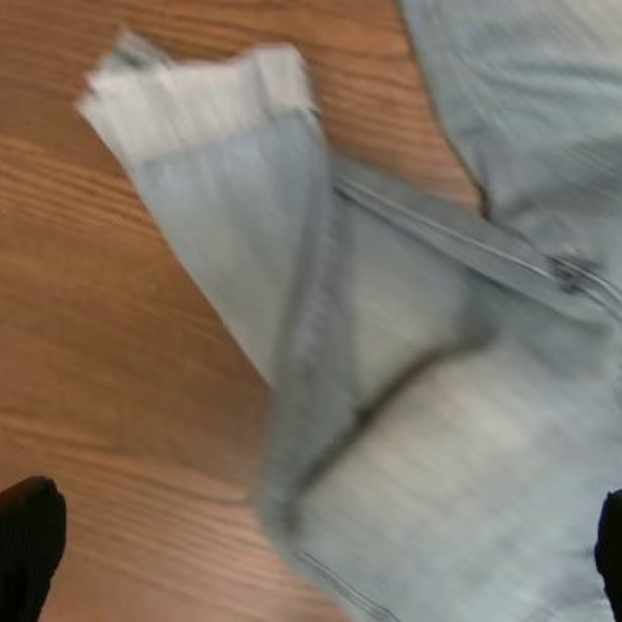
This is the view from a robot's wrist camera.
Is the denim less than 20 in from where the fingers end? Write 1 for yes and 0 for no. 1
